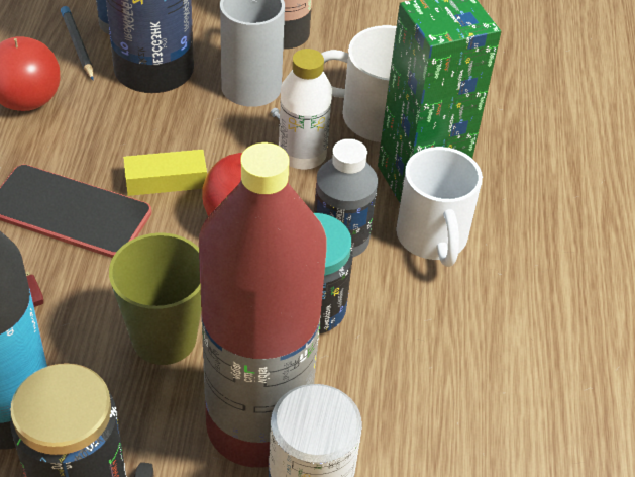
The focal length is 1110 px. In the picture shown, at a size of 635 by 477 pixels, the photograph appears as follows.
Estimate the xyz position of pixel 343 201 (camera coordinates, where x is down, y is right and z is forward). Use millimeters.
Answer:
(-33, 24, 997)

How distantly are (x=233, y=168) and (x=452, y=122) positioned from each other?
208 mm

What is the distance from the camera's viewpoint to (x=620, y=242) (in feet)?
3.578

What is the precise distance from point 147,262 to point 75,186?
0.179 m

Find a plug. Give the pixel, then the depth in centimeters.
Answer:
[34,290], 100.1 centimeters

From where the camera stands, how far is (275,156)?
70.2 cm

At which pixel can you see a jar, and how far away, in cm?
[69, 445], 76.9 cm

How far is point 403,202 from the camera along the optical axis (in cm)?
104.3

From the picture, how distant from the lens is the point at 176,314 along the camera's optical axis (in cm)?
90.1

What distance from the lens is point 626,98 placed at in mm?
1232

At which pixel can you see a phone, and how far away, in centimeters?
(68, 210), 106.7 centimeters

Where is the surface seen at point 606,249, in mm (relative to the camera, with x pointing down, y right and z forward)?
(10, 282, 1083)

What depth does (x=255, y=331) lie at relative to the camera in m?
0.764

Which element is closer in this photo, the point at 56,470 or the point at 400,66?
the point at 56,470

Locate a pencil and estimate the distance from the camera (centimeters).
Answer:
(77,40), 123.1 centimeters

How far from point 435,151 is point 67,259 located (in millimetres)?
362

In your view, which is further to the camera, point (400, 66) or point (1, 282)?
point (400, 66)

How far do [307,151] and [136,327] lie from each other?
0.289 meters

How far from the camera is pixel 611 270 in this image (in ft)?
3.497

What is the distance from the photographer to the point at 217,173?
102.8cm
